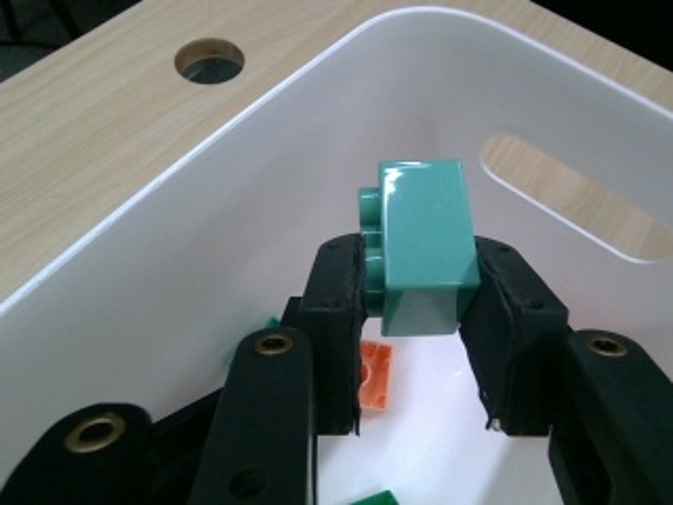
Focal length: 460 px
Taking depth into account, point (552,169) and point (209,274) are 25.9 centimeters apart.
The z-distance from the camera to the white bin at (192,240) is 13.9 centimeters.
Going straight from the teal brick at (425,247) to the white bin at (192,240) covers 7.9 centimeters.
